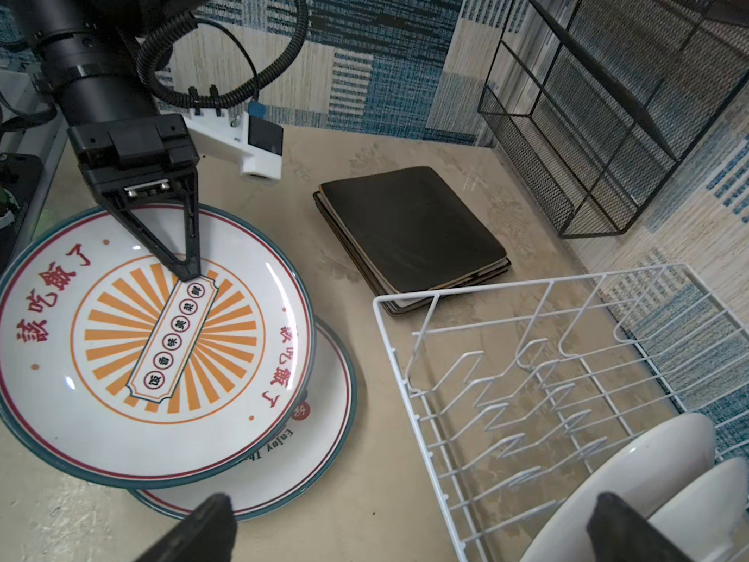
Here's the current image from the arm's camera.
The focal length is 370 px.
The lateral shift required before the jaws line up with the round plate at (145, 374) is 0.19 meters left.
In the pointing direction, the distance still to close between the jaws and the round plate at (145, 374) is 0.16 meters.
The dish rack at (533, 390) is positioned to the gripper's right.
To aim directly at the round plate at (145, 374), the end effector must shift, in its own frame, down.
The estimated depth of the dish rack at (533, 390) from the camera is 0.44 meters.
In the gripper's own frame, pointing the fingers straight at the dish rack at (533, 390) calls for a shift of 0.15 meters right and 0.19 meters down.
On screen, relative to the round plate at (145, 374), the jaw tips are lower.
